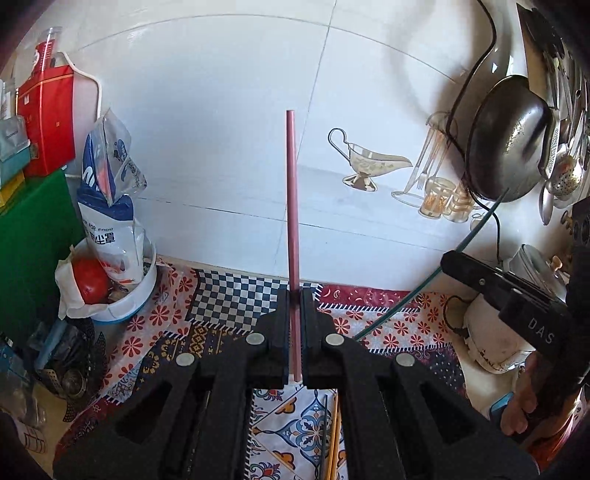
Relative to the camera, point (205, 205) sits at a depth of 34.1 cm.
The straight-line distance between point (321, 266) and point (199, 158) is 28.2 cm.
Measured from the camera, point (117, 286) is 27.4 cm away.
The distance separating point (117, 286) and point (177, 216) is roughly 16.1 cm.
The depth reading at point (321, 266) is 42.1 cm.
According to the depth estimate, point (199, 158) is 29.2 cm from the camera.
